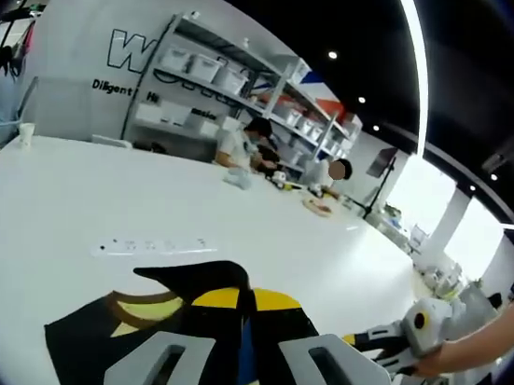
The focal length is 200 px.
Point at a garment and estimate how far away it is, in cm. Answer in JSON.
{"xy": [235, 144], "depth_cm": 186.9}
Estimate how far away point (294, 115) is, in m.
2.744
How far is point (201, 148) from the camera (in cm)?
263.9
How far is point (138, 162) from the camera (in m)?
0.653
